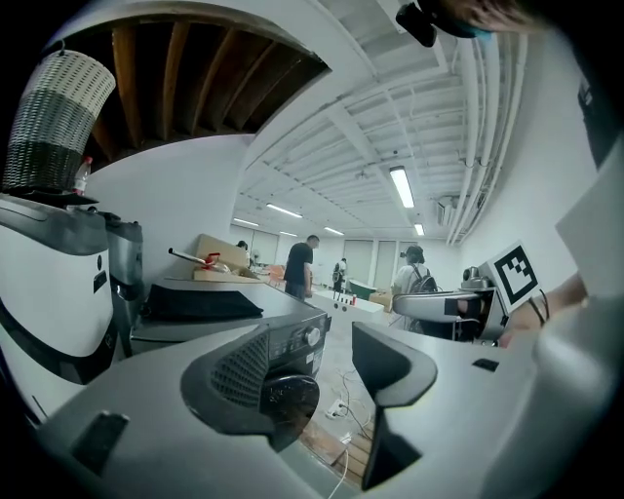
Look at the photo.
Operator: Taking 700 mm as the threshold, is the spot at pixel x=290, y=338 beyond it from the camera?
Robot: Nope
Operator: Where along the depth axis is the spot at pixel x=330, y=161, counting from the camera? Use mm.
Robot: Close to 2173 mm.
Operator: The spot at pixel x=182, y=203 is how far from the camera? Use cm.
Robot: 117.3 cm, roughly.
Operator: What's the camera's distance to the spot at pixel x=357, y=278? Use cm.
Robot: I'd estimate 557.2 cm.
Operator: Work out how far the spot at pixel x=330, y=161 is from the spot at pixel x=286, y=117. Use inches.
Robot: Close to 45.0 in.
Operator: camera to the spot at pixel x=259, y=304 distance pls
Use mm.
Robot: Its depth is about 532 mm.
